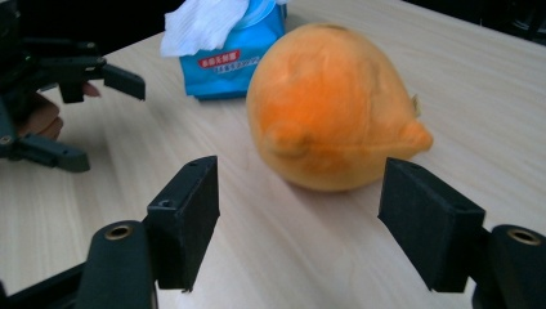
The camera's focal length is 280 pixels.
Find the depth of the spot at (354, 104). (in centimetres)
~16.8 cm.
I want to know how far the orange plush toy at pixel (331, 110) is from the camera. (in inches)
~6.5 in.
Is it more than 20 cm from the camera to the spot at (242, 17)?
Yes.
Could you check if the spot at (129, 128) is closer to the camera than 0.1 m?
No.
